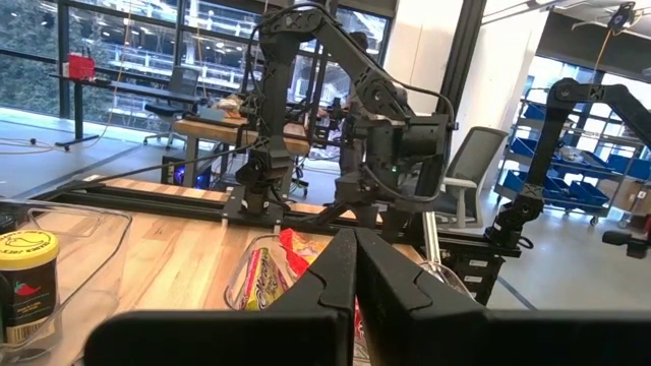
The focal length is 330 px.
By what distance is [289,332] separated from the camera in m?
0.035

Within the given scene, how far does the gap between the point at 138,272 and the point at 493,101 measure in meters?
4.023

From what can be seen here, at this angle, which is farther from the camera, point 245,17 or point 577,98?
point 245,17

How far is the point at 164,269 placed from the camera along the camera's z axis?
486mm

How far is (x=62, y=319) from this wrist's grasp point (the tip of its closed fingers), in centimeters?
41.5

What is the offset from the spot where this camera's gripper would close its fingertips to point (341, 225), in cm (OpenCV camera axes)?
(2.0, 6.8, 63.1)

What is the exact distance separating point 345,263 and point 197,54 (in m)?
4.511

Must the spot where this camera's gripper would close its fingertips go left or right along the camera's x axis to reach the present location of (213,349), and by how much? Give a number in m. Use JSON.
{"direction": "left", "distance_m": 0.023}

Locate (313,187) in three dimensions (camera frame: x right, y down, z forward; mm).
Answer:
(-146, 11, 3471)

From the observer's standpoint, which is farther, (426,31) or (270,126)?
(426,31)

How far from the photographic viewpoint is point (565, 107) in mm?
693

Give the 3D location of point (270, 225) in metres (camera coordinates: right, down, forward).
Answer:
(-0.119, 0.080, 0.684)

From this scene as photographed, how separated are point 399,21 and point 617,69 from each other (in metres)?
2.769

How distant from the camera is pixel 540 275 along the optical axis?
2.766m

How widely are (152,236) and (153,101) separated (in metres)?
4.229

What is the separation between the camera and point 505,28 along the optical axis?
354.8 cm

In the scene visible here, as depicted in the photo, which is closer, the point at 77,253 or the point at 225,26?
the point at 77,253

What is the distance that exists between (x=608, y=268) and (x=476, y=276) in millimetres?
3433

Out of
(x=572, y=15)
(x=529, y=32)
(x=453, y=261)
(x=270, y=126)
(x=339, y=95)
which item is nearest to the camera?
(x=270, y=126)

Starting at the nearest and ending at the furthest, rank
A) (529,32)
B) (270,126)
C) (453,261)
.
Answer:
(270,126) < (453,261) < (529,32)

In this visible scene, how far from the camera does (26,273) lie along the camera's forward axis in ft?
0.931

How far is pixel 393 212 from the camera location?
531 mm

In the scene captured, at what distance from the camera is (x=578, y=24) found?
377.6 centimetres

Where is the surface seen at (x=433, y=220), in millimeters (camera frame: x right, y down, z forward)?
(229, 72, 709)

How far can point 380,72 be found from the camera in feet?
1.723

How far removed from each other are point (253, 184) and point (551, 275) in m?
3.078

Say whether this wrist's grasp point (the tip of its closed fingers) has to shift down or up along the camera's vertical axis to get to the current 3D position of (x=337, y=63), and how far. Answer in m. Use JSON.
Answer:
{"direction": "up", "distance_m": 0.228}
